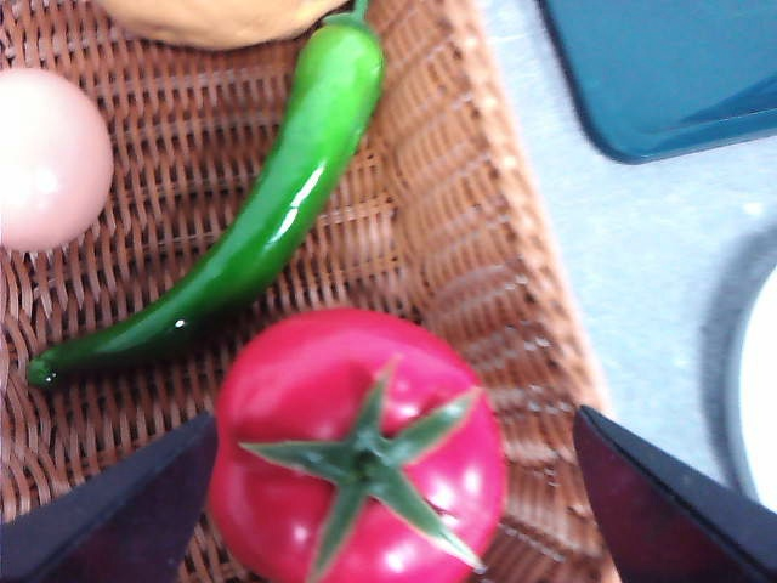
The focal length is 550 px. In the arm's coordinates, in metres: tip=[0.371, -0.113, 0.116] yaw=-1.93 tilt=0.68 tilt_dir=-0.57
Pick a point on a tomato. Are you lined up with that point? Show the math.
Tomato: pixel (361, 446)
Spot straight below the gripper: (395, 427)
Error right in the image ≈ -0.008 m
Error up in the image ≈ -0.004 m
Image right, in the arm's axes = (cos(yaw), sin(yaw)) = (cos(-1.93), sin(-1.93)) = (-0.352, -0.936)
Image up, in the arm's axes = (-sin(yaw), cos(yaw)) = (0.936, -0.352)
Move = error right * image right + error up * image up = -0.008 * (-0.352, -0.936) + (-0.004) * (0.936, -0.352) = (-0.001, 0.009) m
Target = tip + move = (0.371, -0.113) + (-0.001, 0.009) = (0.370, -0.104) m
Length of the move = sqrt((-0.001)^2 + 0.009^2) = 0.009 m
Lined up (within 0.02 m)? 0.009 < 0.02, so yes
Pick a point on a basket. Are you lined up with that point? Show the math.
Basket: pixel (486, 232)
Spot straight below the gripper: (395, 427)
Error right in the image ≈ 0.036 m
Error up in the image ≈ 0.065 m
Image right, in the arm's axes = (cos(yaw), sin(yaw)) = (cos(-1.93), sin(-1.93)) = (-0.352, -0.936)
Image up, in the arm's axes = (-sin(yaw), cos(yaw)) = (0.936, -0.352)
Move = error right * image right + error up * image up = 0.036 * (-0.352, -0.936) + 0.065 * (0.936, -0.352) = (0.048, -0.057) m
Target = tip + move = (0.371, -0.113) + (0.048, -0.057) = (0.419, -0.170) m
Length of the move = sqrt(0.048^2 + (-0.057)^2) = 0.075 m
Lined up (within 0.02 m)? 0.075 >= 0.02, so no
